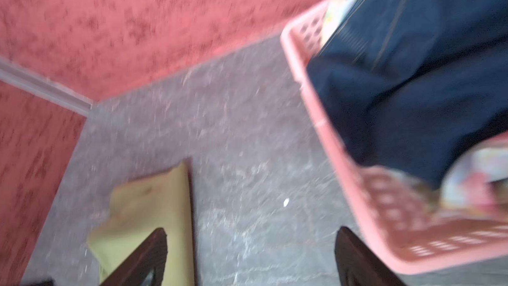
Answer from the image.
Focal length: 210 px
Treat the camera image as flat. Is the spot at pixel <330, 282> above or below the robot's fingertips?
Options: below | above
below
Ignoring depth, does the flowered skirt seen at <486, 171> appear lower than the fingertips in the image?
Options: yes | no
no
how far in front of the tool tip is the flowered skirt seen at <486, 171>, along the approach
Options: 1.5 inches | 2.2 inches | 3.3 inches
2.2 inches
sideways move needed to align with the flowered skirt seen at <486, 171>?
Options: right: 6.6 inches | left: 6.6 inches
right: 6.6 inches
